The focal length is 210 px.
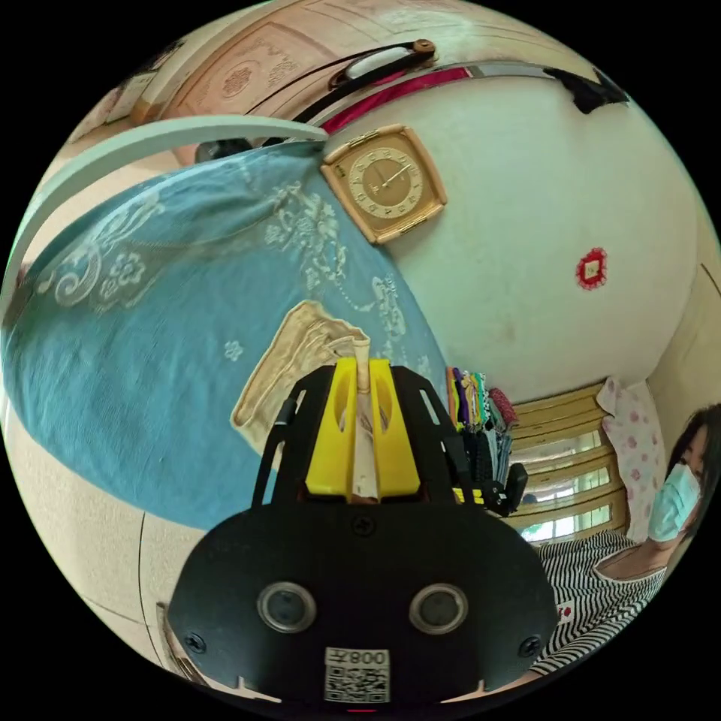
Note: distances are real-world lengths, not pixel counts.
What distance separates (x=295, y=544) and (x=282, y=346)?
268 millimetres

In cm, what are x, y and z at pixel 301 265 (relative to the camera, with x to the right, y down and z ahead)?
(-11.7, -18.8, 35.7)

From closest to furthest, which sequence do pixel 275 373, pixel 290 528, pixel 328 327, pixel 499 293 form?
pixel 290 528 < pixel 275 373 < pixel 328 327 < pixel 499 293

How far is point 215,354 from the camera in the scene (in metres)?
0.20

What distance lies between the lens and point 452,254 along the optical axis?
80.7 cm

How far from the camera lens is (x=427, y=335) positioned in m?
1.05

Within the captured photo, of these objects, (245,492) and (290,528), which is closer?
(290,528)

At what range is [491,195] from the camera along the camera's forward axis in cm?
55.6

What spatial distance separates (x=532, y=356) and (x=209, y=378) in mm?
1776

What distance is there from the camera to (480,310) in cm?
103.1

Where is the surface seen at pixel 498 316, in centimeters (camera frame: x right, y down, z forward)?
(76.2, -28.7, 104.3)

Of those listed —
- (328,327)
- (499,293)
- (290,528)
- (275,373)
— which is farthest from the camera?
(499,293)

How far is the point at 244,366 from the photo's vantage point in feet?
0.74

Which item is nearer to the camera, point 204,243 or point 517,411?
point 204,243

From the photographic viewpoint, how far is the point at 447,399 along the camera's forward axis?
1.17 meters

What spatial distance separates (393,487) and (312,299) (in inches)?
14.19

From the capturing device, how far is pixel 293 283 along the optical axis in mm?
330

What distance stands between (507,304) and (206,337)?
4.137ft

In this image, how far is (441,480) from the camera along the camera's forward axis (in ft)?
0.20

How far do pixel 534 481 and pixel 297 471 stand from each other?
2.22 m

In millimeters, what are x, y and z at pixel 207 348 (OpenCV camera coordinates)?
(-168, -20, 190)

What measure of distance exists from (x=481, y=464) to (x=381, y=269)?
1.01 meters

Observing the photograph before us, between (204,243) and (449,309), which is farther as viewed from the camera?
(449,309)
